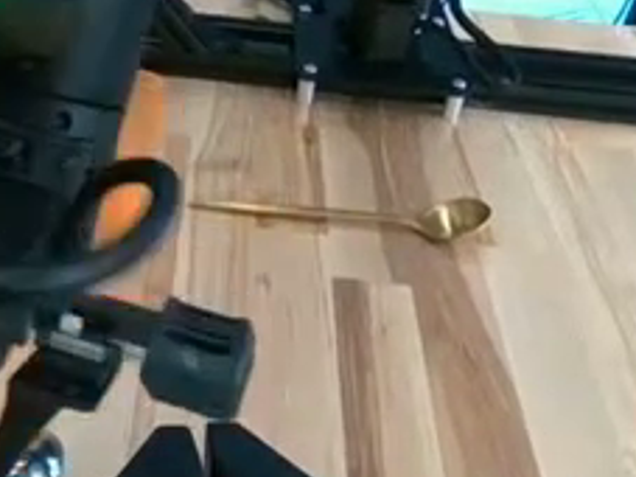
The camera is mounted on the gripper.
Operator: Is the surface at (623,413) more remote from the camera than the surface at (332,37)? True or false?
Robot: false
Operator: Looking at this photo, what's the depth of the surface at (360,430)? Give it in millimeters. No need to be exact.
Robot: 437
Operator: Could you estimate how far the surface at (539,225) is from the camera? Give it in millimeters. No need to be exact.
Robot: 608
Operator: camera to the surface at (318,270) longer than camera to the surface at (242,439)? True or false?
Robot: true
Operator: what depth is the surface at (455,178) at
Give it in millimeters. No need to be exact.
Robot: 639
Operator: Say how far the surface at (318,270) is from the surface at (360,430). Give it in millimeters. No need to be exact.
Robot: 119
